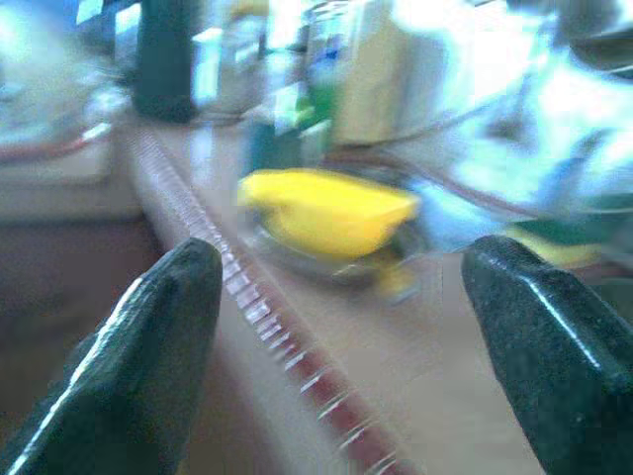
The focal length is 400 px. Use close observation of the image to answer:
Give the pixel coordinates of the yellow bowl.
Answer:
[327, 207]

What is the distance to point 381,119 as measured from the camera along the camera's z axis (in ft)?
3.00

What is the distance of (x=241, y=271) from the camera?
1.052ft

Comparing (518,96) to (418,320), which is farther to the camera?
(518,96)

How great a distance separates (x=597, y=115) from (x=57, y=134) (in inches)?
42.03

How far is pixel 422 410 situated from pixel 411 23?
865 mm

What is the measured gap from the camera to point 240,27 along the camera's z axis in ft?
3.46

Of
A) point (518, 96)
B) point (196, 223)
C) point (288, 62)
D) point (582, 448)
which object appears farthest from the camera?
point (288, 62)

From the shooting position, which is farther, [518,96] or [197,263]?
[518,96]

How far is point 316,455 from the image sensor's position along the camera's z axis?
191mm

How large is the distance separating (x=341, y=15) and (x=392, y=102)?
0.706 ft

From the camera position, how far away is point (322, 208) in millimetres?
287

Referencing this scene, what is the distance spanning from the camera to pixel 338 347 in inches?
9.83

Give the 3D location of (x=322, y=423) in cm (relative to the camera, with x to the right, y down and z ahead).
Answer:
(0.3, 9.7, 20.0)

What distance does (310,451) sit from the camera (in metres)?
0.20

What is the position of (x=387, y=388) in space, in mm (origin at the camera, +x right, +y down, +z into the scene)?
(39, 88, 223)

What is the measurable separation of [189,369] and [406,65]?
3.107 ft

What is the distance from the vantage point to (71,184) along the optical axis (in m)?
0.81
